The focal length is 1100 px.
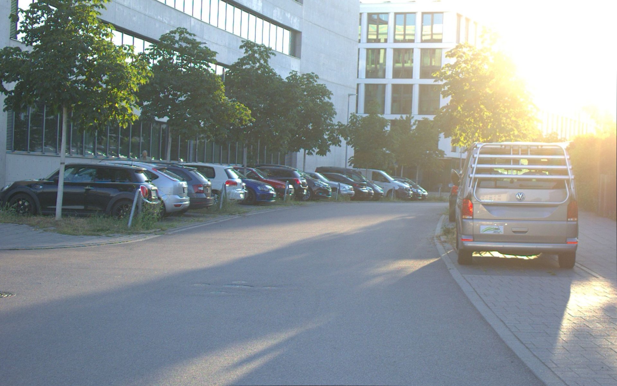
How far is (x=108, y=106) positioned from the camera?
78.9ft

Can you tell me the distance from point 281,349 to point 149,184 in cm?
1701

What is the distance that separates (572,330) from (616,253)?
10385 mm

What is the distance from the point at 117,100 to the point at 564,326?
1524 centimetres

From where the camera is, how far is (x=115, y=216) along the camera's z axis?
2478cm

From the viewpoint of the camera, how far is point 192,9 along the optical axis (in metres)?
52.8

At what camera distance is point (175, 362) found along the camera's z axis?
879 cm

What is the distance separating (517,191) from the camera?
16.8m

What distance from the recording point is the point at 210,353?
30.3 ft

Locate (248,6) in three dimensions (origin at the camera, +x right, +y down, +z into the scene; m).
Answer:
(-3.21, -10.05, 61.03)

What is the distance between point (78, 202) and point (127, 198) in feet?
3.71

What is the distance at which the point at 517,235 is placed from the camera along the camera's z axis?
16747 millimetres

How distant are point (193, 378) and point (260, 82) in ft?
120

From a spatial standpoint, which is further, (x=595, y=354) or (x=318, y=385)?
(x=595, y=354)

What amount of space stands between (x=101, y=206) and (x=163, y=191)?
160 centimetres

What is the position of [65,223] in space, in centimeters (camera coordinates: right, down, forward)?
(-529, 74, 2415)

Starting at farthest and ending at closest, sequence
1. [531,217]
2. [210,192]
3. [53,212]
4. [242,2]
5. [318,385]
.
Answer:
[242,2] → [210,192] → [53,212] → [531,217] → [318,385]

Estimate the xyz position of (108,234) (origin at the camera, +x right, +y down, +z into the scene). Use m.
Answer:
(-4.06, 0.92, 22.61)

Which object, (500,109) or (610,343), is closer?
(610,343)

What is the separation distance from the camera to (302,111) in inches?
1787

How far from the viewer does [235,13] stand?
58885mm

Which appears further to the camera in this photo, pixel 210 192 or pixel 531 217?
pixel 210 192

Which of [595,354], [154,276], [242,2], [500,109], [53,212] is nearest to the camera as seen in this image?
[595,354]
